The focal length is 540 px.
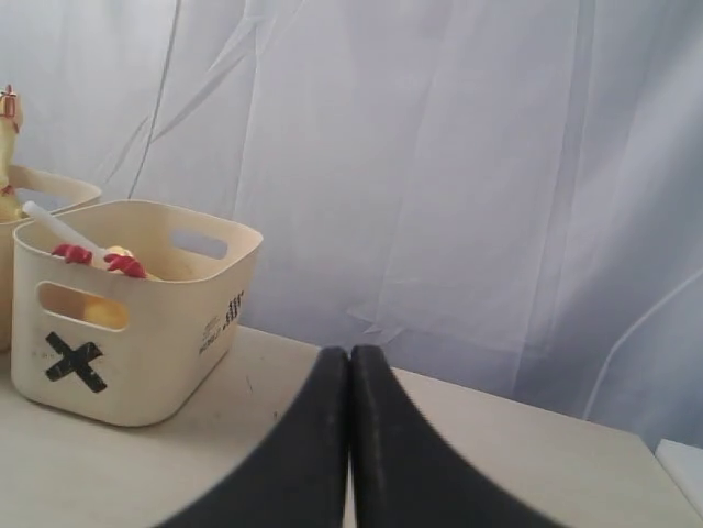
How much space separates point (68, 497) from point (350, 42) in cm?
62.0

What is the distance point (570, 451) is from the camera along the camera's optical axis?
0.62m

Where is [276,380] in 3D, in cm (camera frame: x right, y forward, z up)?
(-8.3, 61.2, -15.7)

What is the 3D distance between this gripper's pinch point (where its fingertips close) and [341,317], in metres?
0.72

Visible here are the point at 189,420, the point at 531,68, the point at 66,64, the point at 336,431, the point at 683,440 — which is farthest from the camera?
the point at 66,64

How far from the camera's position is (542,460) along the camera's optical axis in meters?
0.58

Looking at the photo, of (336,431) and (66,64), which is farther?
(66,64)

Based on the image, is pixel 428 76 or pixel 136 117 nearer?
pixel 428 76

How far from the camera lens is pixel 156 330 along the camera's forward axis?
1.455ft

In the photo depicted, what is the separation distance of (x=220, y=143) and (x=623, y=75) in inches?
22.13

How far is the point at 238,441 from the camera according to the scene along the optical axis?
494 millimetres

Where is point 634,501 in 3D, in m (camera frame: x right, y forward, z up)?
(0.288, 0.552, -0.263)

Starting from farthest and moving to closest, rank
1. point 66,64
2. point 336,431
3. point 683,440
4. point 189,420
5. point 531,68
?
point 66,64
point 683,440
point 531,68
point 189,420
point 336,431

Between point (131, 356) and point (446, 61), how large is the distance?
540mm

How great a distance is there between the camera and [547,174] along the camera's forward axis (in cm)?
73.3

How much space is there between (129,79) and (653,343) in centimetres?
85.1

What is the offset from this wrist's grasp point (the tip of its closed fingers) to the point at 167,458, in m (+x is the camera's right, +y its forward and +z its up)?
(-0.150, 0.332, -0.148)

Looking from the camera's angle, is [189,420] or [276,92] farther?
[276,92]

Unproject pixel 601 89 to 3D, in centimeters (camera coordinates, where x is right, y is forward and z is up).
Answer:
(32.3, 70.1, 19.4)

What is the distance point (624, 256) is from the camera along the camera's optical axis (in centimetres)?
73.4

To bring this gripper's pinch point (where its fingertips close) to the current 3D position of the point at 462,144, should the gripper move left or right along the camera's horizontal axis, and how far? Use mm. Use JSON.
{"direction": "right", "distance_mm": 157}

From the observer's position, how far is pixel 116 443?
45.3cm

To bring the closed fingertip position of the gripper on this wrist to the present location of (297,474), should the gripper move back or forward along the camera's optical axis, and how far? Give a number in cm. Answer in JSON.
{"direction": "back", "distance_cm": 5.0}

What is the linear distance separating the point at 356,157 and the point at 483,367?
1.183 ft

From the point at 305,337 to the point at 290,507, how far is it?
801 millimetres

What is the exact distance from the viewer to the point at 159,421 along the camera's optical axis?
1.593 ft

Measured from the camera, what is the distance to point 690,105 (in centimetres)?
68.2
